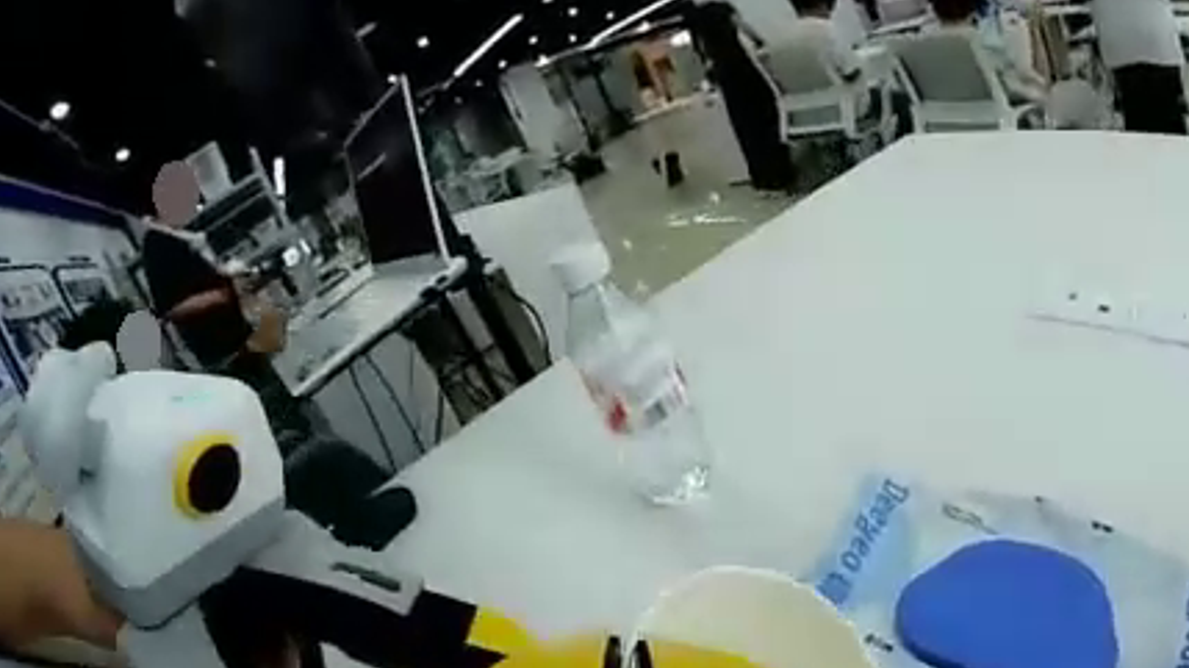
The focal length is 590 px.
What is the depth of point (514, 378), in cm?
97.3
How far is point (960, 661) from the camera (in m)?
0.20
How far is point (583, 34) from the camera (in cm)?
526.3
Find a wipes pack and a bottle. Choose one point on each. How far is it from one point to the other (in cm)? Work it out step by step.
Wipes pack: pixel (1032, 633), depth ≈ 19.1 cm
Bottle: pixel (619, 347), depth ≈ 34.0 cm
Difference across the image ≈ 22.0 cm
Depth difference = 34.0 − 19.1 = 14.9 cm
Straight-line distance = √(difference across the image² + depth difference²) = √(22.0² + 14.9²) = 26.6 cm
